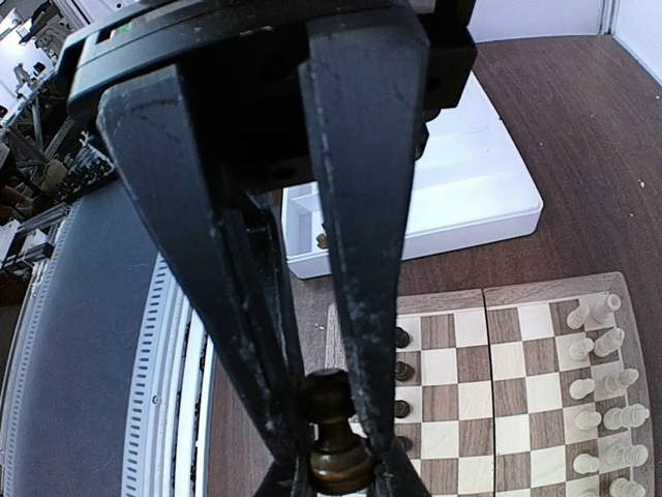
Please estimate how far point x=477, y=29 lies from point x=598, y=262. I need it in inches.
18.4in

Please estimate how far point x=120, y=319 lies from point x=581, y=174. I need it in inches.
25.0in

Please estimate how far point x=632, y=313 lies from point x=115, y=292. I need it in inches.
25.3in

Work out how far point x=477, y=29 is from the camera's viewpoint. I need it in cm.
51.6cm

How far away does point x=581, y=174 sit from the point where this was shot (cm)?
34.0cm

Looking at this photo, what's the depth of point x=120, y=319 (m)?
0.431m

